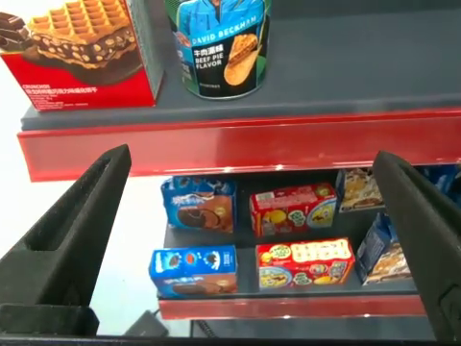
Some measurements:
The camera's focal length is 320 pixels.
| range to the waffle box seen at (302, 263) | 0.464 metres |
| the can range from camera | 0.189 metres |
| the waffle box seen at (302, 263) major axis length | 0.145 metres |
